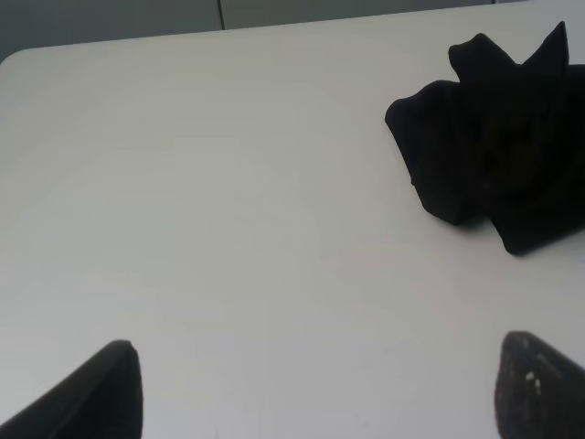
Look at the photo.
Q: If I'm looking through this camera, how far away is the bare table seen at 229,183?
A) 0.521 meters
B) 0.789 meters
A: A) 0.521 meters
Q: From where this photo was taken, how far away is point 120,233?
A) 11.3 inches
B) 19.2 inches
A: B) 19.2 inches
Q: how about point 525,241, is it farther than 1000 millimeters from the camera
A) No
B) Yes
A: A) No
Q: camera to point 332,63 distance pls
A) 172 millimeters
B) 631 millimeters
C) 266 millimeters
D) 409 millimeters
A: B) 631 millimeters
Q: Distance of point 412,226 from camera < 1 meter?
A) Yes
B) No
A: A) Yes
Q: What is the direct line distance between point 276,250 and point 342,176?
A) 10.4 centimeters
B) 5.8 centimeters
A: A) 10.4 centimeters
